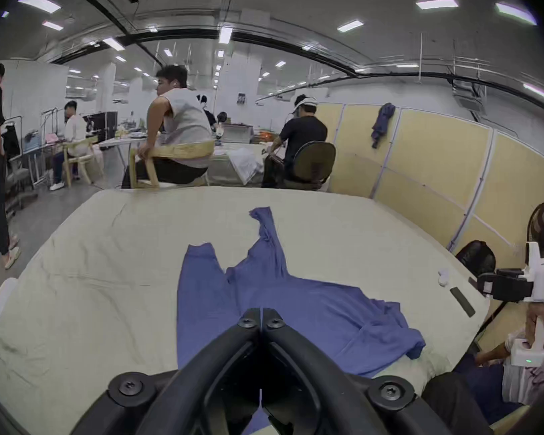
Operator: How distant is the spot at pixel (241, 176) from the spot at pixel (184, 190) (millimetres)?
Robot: 1129 millimetres.
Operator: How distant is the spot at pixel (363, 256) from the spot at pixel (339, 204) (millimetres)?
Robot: 505 millimetres.
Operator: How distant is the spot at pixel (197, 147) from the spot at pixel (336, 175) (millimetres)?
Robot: 1923 millimetres.
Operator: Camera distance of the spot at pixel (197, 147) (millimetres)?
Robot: 1017 millimetres.
